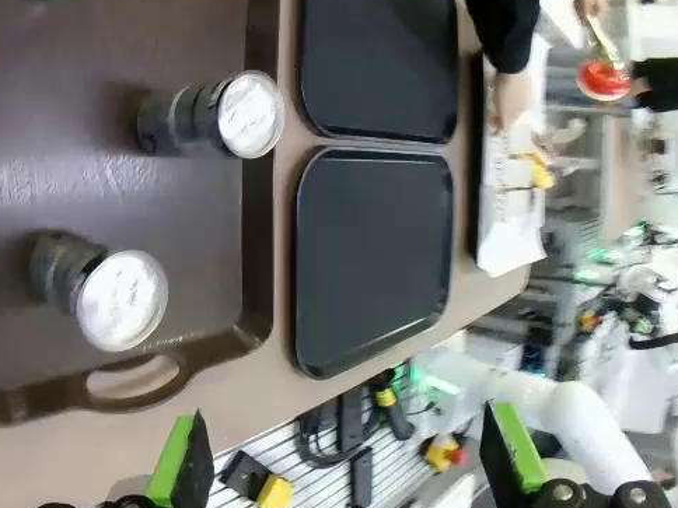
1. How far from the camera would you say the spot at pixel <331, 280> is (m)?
0.578 meters
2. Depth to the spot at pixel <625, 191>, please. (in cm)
256.7 centimeters
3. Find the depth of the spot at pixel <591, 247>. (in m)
2.585 meters
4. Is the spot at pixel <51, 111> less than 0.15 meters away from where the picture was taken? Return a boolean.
False
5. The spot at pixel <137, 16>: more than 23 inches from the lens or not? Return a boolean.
False
